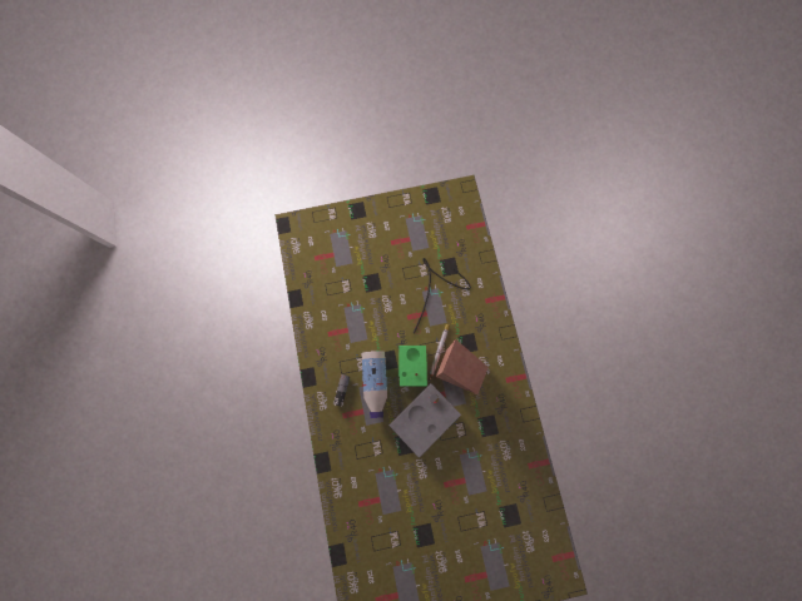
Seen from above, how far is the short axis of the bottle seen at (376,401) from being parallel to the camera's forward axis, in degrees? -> 86 deg.
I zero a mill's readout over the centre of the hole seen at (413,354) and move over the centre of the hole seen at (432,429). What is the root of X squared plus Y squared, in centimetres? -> 17 centimetres.
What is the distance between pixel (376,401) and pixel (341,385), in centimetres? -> 9 centimetres.
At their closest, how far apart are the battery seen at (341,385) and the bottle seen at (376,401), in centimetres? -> 3 centimetres.
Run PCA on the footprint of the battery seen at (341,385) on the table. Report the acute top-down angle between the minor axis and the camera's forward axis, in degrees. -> 77 deg.
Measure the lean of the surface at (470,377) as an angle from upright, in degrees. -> 30 deg.
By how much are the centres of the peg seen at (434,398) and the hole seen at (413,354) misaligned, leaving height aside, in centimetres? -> 11 centimetres.
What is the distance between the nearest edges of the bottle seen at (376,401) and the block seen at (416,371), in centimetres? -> 3 centimetres.
